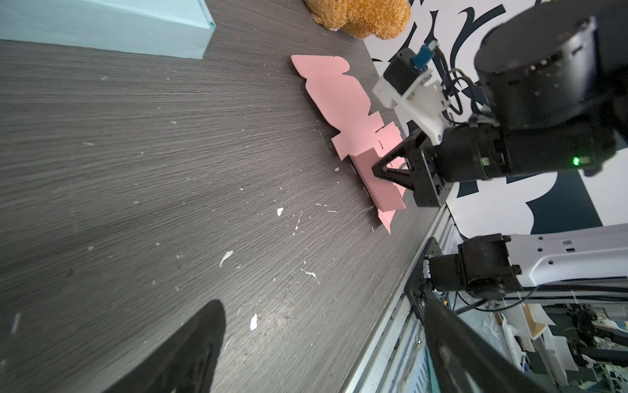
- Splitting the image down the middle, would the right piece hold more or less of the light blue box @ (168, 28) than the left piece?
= less
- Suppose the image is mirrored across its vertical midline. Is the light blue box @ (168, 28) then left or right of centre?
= right
